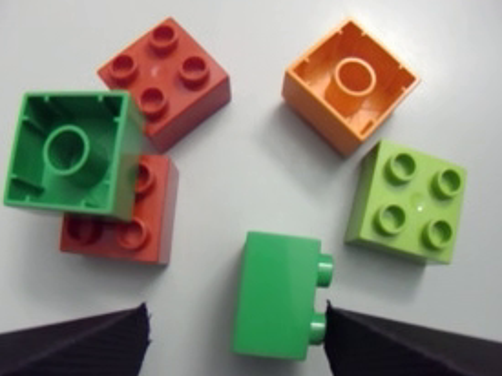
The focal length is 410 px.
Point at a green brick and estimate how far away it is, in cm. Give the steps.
Position in the image: (280, 292)
Opposite edges: (275, 359), (291, 236)
Size in pixels = sqrt((291 - 275)^2 + (359 - 236)^2) = 124 px
Physical size: about 3.2 cm
Distance = focal length * physical size / size in pixels = 410 * 3.2 / 124 = 10.6 cm
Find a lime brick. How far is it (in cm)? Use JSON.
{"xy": [409, 201], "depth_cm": 11.7}
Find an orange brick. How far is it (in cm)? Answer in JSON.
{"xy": [349, 83], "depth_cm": 13.0}
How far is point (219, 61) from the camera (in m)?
0.14
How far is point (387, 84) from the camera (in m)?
0.13
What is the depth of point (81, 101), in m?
0.10
